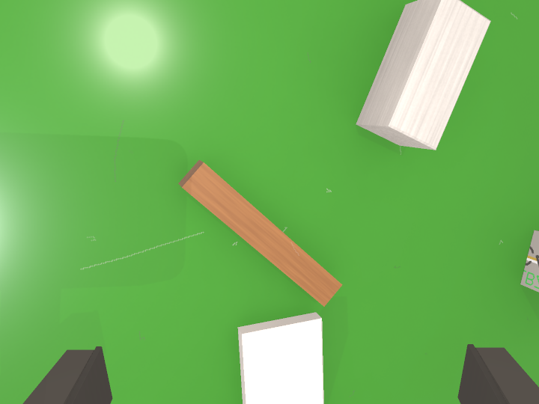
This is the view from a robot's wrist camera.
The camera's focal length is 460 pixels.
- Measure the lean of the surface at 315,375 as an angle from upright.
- roughly 90°
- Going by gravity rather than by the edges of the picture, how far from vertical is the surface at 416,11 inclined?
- roughly 0°
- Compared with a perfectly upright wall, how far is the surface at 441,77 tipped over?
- roughly 90°
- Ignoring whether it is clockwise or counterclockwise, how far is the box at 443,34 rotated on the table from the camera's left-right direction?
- roughly 67°
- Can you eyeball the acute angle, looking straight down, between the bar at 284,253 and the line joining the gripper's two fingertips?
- roughly 44°
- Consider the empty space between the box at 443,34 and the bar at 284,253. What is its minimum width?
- roughly 5.3 cm
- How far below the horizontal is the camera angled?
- roughly 69°
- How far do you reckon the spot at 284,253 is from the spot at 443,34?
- roughly 9.9 cm
